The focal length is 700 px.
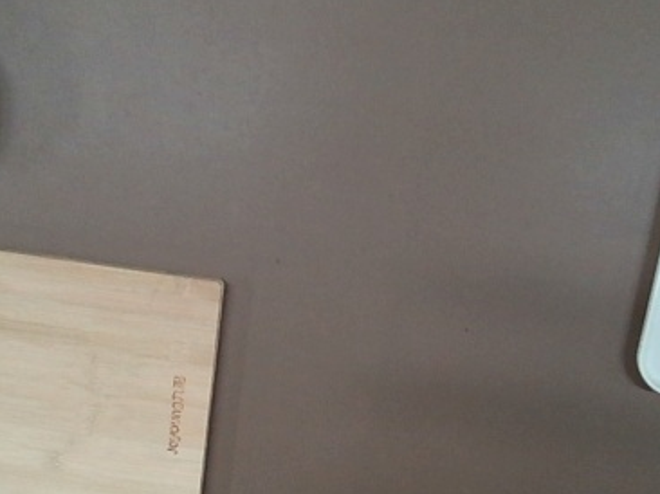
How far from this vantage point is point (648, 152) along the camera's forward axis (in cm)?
57.0

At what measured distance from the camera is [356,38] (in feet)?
1.85

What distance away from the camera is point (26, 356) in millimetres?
576

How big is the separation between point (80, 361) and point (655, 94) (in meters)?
0.51

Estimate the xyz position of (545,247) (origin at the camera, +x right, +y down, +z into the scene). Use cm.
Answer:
(17.7, 0.1, 57.8)

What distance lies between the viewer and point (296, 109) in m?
0.57

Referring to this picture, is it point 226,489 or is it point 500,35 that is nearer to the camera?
point 500,35

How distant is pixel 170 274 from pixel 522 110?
311mm

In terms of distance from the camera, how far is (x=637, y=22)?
0.56 m

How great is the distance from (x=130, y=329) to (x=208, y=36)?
243 mm

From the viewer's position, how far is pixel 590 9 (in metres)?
0.56

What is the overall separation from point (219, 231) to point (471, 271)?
8.29 inches

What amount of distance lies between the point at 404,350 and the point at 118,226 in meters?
0.26

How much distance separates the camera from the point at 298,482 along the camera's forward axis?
597mm

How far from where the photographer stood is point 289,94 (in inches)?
22.33

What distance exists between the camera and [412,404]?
0.59 meters

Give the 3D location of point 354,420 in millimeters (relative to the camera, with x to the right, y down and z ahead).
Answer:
(21, 150, 592)

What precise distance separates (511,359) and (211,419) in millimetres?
261

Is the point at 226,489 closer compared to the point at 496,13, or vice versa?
the point at 496,13

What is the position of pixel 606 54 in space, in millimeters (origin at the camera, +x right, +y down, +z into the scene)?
(217, -150, 563)
